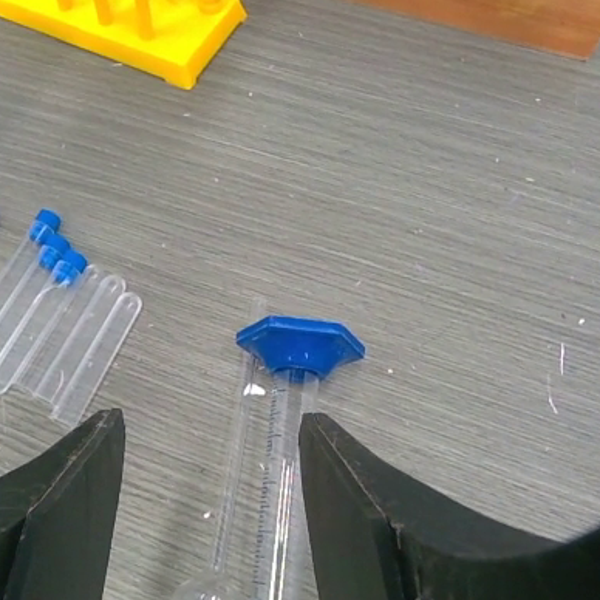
L/R of the yellow tube rack @ (163,25) w.r.t. gripper = left
fingertips to the yellow tube rack @ (163,25) along approach axis = 32.5 centimetres
